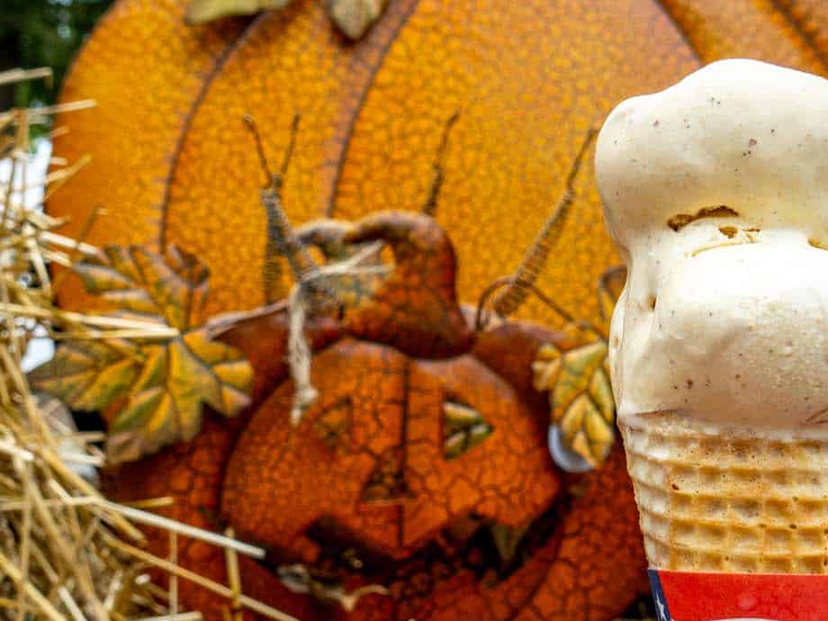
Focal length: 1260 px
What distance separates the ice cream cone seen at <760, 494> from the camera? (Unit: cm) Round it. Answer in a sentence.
It's about 32 cm away.
